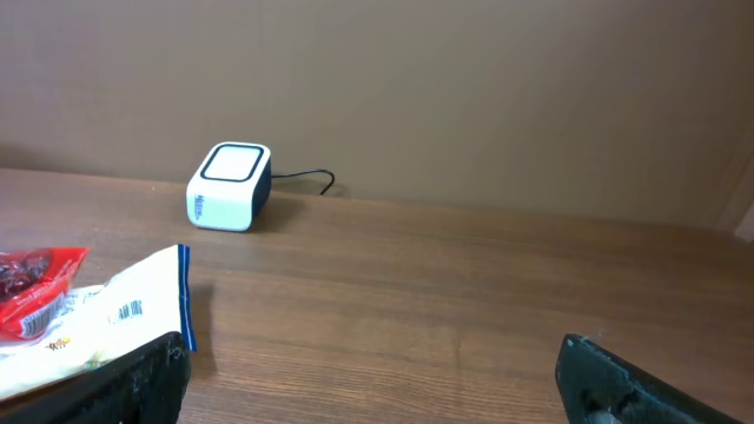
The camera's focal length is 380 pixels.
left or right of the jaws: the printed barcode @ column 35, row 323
From the hand's current position, the printed barcode @ column 35, row 323 is to the left.

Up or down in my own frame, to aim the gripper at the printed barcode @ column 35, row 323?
To aim directly at the printed barcode @ column 35, row 323, the end effector must shift, in its own frame, down.

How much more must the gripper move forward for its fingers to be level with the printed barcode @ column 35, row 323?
In the gripper's forward direction, the gap from the tips to the printed barcode @ column 35, row 323 measures 145 millimetres.

